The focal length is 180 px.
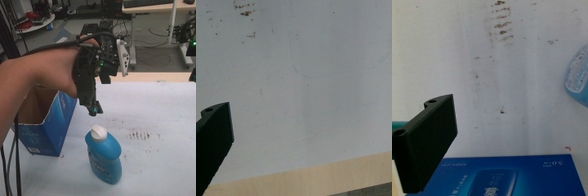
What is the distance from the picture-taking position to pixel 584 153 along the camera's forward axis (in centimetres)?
29.8

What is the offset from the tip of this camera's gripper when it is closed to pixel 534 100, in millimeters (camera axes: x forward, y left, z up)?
(192, -50, 2)

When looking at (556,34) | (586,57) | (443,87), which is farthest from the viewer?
(443,87)

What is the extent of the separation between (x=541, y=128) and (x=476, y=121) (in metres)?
0.119

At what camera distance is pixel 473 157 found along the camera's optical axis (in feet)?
1.158

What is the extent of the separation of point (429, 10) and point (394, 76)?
0.446ft

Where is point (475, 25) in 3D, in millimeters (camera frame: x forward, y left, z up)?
(302, 22, 120)

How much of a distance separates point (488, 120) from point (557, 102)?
0.424 feet

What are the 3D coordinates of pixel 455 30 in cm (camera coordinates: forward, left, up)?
(31.2, 5.5, 11.4)

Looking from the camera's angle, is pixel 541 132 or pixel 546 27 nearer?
pixel 546 27

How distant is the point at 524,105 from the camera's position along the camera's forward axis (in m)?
0.309

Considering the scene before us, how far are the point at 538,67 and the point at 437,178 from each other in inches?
9.65

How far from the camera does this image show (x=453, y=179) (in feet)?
0.955

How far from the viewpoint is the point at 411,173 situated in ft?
0.238

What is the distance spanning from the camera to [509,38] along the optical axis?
0.293 m

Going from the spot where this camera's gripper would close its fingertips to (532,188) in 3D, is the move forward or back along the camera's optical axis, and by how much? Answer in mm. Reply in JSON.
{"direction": "forward", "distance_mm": 126}

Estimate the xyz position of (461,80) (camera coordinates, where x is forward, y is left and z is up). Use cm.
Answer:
(32.9, 5.0, 3.1)

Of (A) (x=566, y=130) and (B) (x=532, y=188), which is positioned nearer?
(B) (x=532, y=188)

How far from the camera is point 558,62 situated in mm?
281

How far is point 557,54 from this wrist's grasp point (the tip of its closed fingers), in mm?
204

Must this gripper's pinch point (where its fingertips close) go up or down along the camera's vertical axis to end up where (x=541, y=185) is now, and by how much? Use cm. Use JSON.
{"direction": "down", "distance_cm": 11.5}

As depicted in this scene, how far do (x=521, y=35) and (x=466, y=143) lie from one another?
8.71 inches

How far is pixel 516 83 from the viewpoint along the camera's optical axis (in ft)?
1.000

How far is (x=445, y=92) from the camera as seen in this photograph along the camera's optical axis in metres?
0.341

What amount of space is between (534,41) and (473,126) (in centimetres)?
18.8

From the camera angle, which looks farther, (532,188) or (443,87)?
(443,87)

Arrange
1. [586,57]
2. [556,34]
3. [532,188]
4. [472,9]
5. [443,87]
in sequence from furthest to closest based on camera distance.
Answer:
[443,87]
[472,9]
[556,34]
[532,188]
[586,57]
